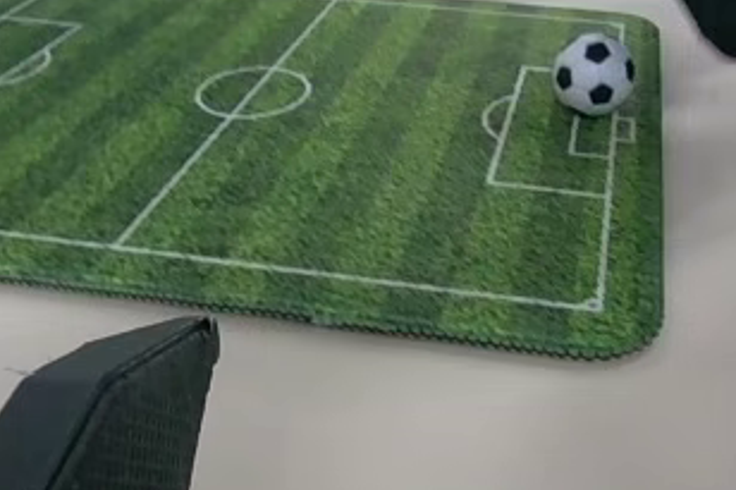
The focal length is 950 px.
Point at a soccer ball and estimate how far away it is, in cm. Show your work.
Pixel: (593, 68)
Edges: (557, 56), (630, 92)
Size in the image = √((630 - 557)² + (92 - 56)²) = 81 px
Real size ≈ 2.3 cm
Distance from the camera = focal length × real size / size in the image = 950 × 2.3 / 81 = 27.0 cm
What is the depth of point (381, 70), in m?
0.29
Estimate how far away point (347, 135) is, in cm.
25.4
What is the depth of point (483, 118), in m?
0.27
